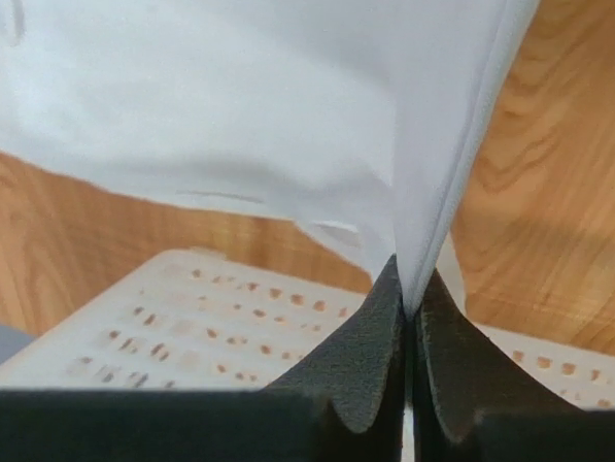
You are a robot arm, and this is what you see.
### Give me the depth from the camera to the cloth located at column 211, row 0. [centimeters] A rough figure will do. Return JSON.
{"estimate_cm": 20}

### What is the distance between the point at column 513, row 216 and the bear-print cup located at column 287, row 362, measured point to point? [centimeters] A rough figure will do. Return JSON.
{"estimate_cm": null}

